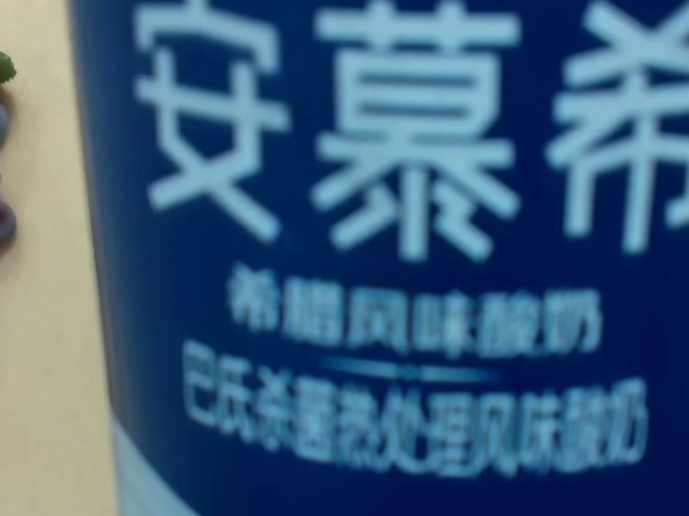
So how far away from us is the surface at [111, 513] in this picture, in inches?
14.3
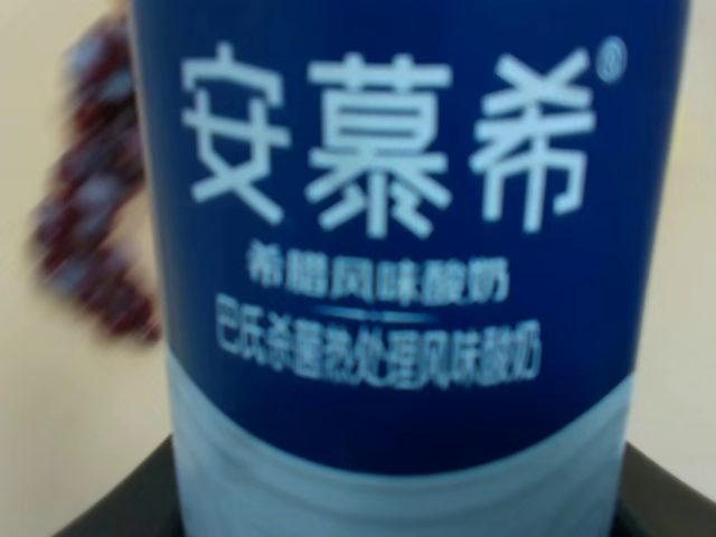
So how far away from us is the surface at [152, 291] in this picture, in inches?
15.1
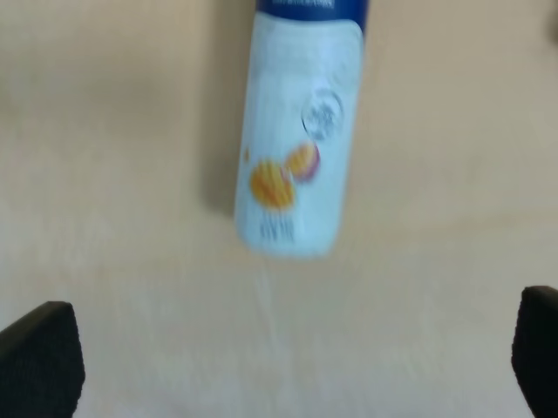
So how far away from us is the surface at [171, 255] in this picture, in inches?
11.2
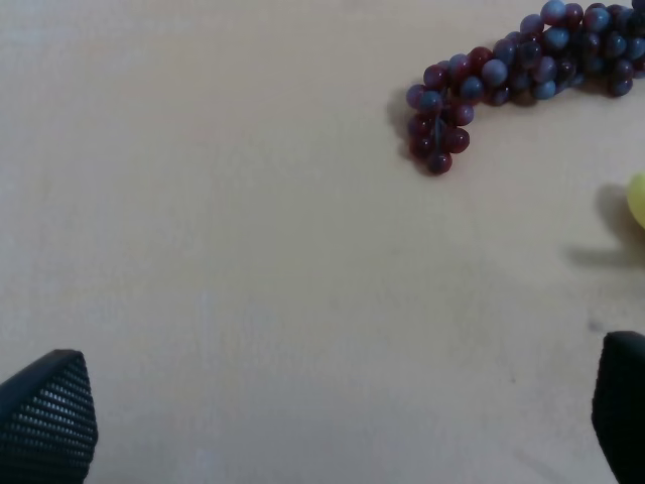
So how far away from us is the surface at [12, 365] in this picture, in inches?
15.0
